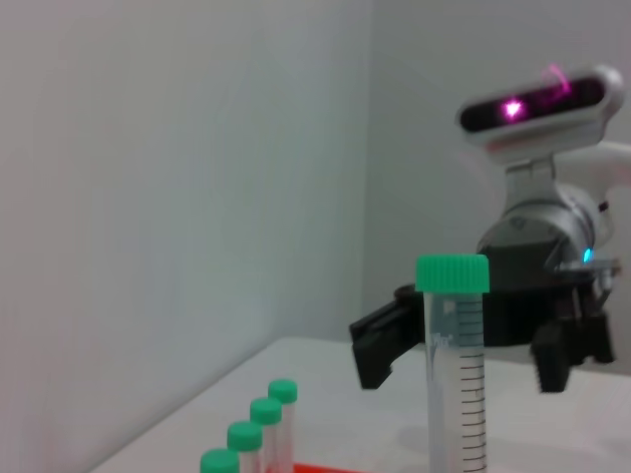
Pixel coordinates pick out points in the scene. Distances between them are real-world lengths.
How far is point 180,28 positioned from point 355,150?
0.55 meters

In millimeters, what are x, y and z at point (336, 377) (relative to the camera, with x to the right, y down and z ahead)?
(25, 168, 729)

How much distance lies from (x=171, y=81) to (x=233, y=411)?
1.111 ft

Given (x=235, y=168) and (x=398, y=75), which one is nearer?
(x=235, y=168)

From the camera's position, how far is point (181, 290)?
632 mm

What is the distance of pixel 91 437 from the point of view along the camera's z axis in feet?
1.72

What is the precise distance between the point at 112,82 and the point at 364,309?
79.9 centimetres

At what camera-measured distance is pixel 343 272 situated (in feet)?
3.60

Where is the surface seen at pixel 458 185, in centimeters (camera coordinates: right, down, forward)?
(26.8, -9.5, 114.8)

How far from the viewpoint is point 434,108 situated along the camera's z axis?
114.2 cm

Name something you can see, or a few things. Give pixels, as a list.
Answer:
- test tube (453,386)

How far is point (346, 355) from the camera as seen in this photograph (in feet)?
2.64

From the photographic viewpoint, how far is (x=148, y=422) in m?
0.60

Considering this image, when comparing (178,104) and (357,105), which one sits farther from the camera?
(357,105)

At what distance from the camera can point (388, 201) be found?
118.3 cm

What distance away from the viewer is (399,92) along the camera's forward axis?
1.16 meters

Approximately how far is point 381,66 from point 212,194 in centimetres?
60.6

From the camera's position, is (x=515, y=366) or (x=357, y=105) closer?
(x=515, y=366)
